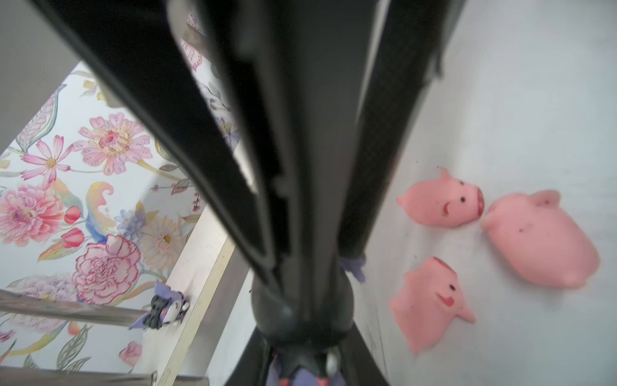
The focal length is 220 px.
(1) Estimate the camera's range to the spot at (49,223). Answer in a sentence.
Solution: The distance from the camera to the spot at (49,223) is 49.7cm.
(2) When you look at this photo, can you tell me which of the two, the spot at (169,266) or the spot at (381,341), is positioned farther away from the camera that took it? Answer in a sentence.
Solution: Of the spot at (169,266) and the spot at (381,341), the one sitting further away is the spot at (169,266).
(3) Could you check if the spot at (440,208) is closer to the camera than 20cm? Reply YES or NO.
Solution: YES
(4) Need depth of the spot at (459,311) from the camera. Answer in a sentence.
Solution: From the viewpoint of this photo, the spot at (459,311) is 12.2cm away.
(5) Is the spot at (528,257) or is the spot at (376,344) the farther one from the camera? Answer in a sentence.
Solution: Between the spot at (528,257) and the spot at (376,344), the one lying at greater depth is the spot at (376,344).
